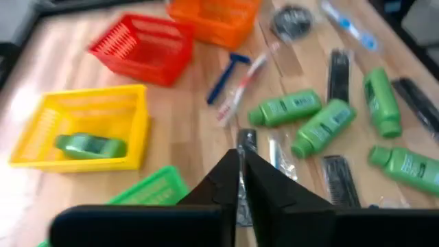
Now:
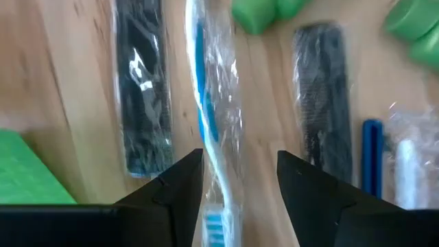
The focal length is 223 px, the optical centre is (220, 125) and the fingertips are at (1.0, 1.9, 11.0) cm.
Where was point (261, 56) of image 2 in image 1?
[306, 167]
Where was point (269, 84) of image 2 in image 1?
[311, 180]
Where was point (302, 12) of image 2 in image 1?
[325, 150]
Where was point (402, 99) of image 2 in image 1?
[386, 194]
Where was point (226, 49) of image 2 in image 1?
[287, 160]
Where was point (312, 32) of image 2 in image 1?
[331, 158]
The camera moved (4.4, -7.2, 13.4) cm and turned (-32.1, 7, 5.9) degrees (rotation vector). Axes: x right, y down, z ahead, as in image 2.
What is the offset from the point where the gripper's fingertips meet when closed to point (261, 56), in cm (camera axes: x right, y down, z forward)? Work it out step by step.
Match in image 1: (306, 167)
Lens distortion: small
Without the rotation = (306, 167) rotated by (32.1, -7, -5.9) degrees = (277, 30)
Disparity in y = 30 - 56 = -26 px
Pixels from centre = 30 - 125 = -95 px
Depth = (focal length * move down - pixels from centre * move ahead) / disparity = (223 * (-7.2) - (-95) * 13.4) / (-26) = (-1605.6 - (-1273)) / (-26) = -332.6 / (-26) = 12.8 cm
Right of the camera = (x - centre x) * depth / focal length = (261 - 220) * 12.8 / 223 = 2.4 cm
Down from the camera = (y - centre y) * depth / focal length = (56 - 125) * 12.8 / 223 = -4.0 cm
Offset = (right, down, depth) - fingertips = (2.4, -4.0, 12.8) - (1.0, 1.9, 11.0) = (1.4, -5.9, 1.8) cm
If I closed now, would that point be between the fingertips? no
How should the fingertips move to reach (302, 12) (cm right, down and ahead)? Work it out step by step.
Match in image 1: (325, 150)
Lens distortion: small
Without the rotation = (325, 150) rotated by (32.1, -7, -5.9) degrees = (298, 9)
Disparity in x = 298 - 302 = -4 px, too small to triangulate
Estimated depth: about 13.5 cm
Right of the camera = (x - centre x) * depth / focal length = (302 - 220) * 13.5 / 223 = 5.0 cm
Down from the camera = (y - centre y) * depth / focal length = (12 - 125) * 13.5 / 223 = -6.8 cm
Offset = (right, down, depth) - fingertips = (5.0, -6.8, 13.5) - (1.0, 1.9, 11.0) = (4.0, -8.7, 2.5) cm
If I closed now, would that point be between the fingertips? no
